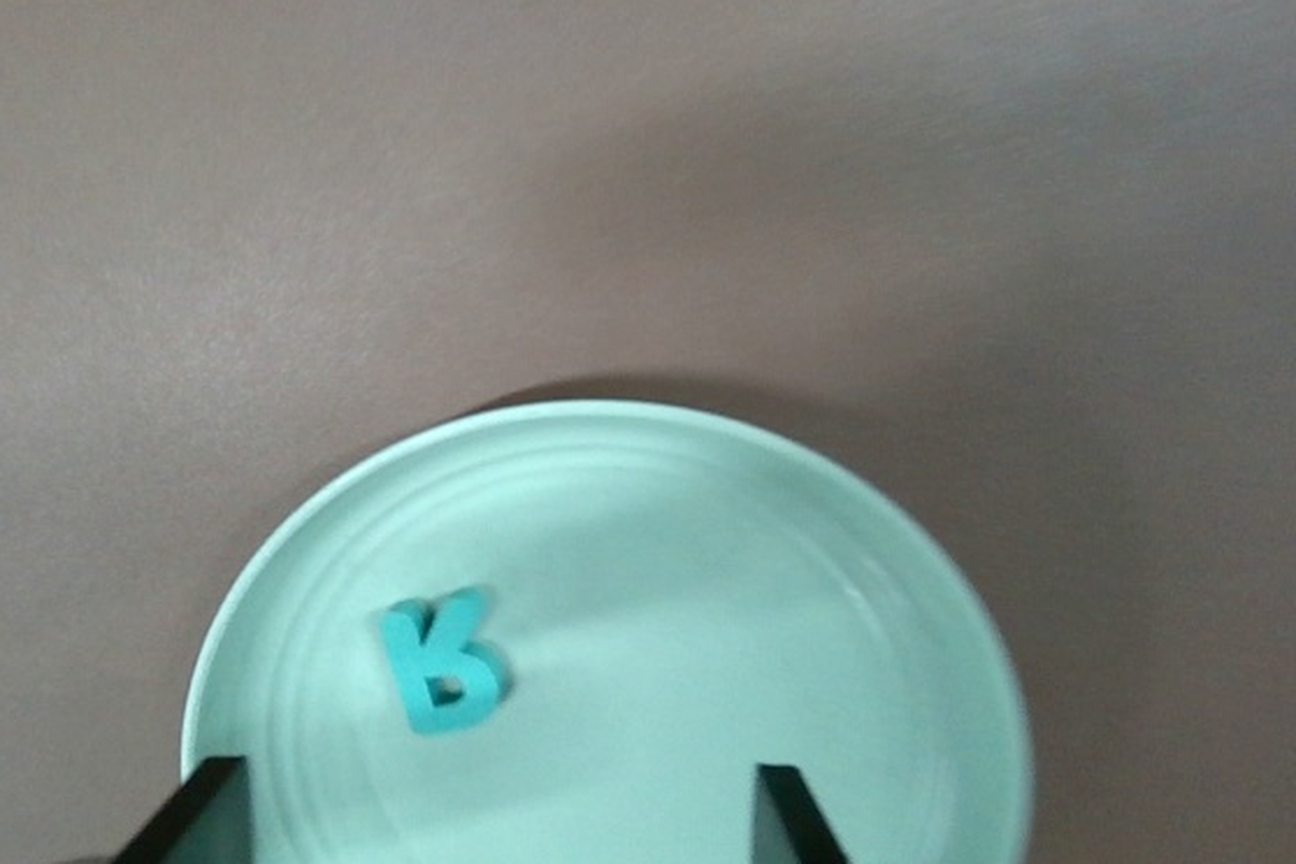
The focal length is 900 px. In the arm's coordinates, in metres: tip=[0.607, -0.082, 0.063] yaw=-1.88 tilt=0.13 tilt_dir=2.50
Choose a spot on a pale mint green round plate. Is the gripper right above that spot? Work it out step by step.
Pale mint green round plate: pixel (855, 602)
Where the gripper would land: (530, 662)
Error right in the image ≈ 0.080 m
Error up in the image ≈ 0.017 m
Image right, in the arm's axes = (cos(yaw), sin(yaw)) = (cos(-1.88), sin(-1.88)) = (-0.304, -0.953)
Image up, in the arm's axes = (-sin(yaw), cos(yaw)) = (0.953, -0.304)
Move = error right · image right + error up · image up = 0.080 · (-0.304, -0.953) + 0.017 · (0.953, -0.304) = (-0.008, -0.081) m
New position = tip + move = (0.607, -0.082) + (-0.008, -0.081) = (0.599, -0.163) m
Length of the move = √((-0.008)² + (-0.081)²) = 0.081 m
Lined up (within 0.02 m)? 0.081 ≥ 0.02, so no
